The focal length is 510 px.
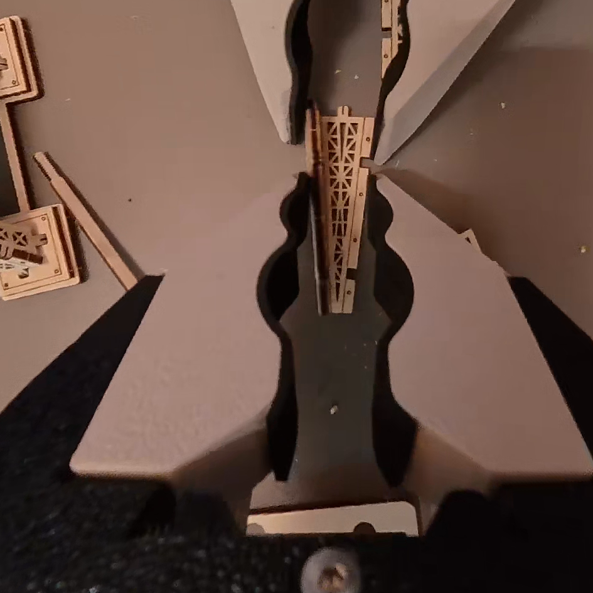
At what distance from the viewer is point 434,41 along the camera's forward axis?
106mm

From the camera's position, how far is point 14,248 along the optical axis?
0.491 feet

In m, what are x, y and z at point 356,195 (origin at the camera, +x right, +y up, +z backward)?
(0.019, 0.032, -0.149)

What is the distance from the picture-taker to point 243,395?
0.251 ft

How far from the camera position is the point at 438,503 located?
0.249 ft

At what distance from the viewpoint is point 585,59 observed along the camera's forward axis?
5.38 inches

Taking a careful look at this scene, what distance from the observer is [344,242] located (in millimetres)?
152

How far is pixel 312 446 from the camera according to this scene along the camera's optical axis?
16.2cm

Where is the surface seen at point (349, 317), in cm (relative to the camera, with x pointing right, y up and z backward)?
(1.7, -0.5, -15.6)

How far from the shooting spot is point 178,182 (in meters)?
0.156

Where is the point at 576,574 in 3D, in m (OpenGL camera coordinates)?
(0.028, -0.027, -0.053)

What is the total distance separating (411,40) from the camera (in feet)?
0.352
